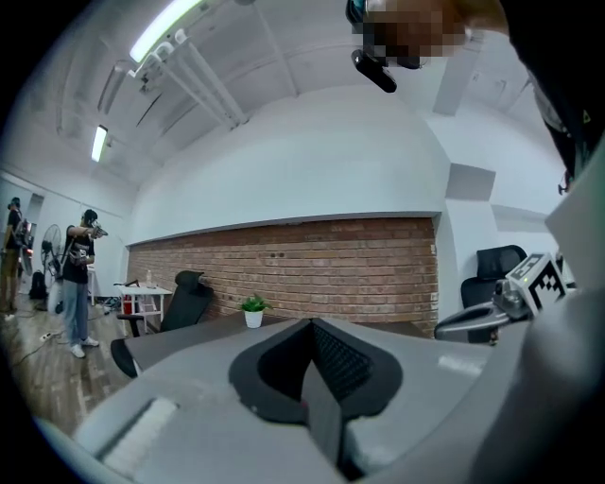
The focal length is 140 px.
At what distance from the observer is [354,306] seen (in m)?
0.800

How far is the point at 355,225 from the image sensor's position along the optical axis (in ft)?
2.934

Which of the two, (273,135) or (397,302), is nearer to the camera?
(397,302)

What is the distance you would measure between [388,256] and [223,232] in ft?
4.340

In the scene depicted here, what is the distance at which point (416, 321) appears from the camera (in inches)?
26.32

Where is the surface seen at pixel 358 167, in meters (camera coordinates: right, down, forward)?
(0.352, -0.488, 0.817)

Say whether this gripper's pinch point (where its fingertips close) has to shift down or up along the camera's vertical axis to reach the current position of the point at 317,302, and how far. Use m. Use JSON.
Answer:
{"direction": "down", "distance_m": 0.317}

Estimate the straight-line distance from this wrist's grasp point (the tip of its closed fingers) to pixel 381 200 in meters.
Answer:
0.830

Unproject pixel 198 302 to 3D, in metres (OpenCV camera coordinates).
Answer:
(-0.830, 0.462, 0.937)

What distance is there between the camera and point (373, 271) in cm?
81.0

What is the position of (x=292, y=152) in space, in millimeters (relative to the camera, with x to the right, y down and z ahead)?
(-86, -705, 989)

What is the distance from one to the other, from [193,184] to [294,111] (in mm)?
1347

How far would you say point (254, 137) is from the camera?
1.177 metres

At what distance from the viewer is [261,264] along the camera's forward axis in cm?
102.5

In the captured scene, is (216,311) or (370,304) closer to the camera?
(370,304)

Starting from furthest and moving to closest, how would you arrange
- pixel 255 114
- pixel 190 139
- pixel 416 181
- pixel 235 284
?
pixel 190 139
pixel 255 114
pixel 235 284
pixel 416 181

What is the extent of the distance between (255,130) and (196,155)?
3.262 feet

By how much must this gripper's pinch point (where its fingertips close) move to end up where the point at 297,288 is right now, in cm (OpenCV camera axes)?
(-5.0, 24.4, 80.7)

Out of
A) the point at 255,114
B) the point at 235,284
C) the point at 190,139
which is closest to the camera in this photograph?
the point at 235,284

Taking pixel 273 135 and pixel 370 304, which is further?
pixel 273 135

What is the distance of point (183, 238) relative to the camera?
1.380 metres

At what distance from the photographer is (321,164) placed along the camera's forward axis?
0.894 meters

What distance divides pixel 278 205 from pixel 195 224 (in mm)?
888

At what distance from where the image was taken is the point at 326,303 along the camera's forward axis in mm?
848

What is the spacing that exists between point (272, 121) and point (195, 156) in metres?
1.193

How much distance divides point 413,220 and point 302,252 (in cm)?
77.0

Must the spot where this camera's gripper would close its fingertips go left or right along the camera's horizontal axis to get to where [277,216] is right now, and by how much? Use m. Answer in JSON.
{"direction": "left", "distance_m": 0.179}
